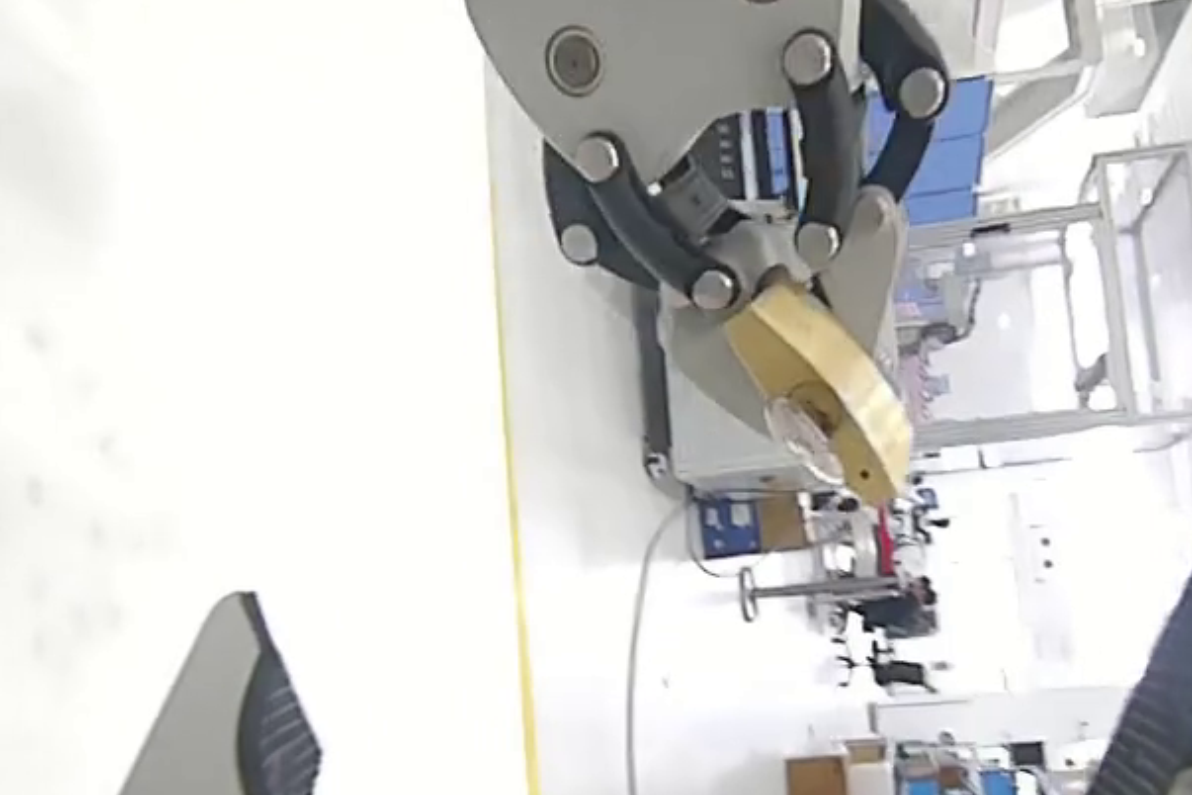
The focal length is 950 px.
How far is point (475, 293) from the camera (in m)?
0.587
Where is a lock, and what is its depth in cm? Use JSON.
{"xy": [843, 384], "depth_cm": 18.9}
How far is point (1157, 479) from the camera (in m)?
6.176
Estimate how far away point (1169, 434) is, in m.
3.213
